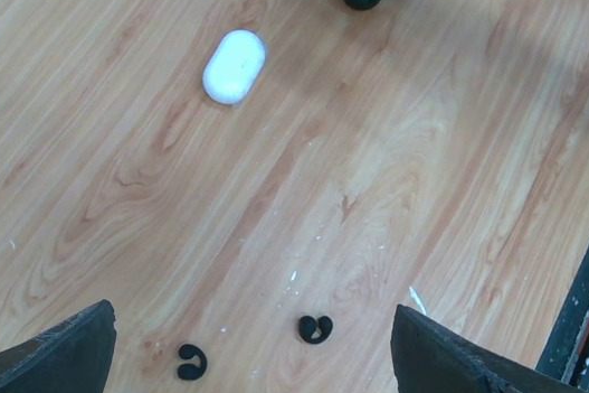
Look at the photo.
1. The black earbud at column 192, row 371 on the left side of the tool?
Yes.
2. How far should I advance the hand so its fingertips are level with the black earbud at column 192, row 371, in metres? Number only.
0.080
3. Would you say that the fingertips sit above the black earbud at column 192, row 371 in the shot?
Yes.
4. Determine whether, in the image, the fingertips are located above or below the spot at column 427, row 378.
Above.
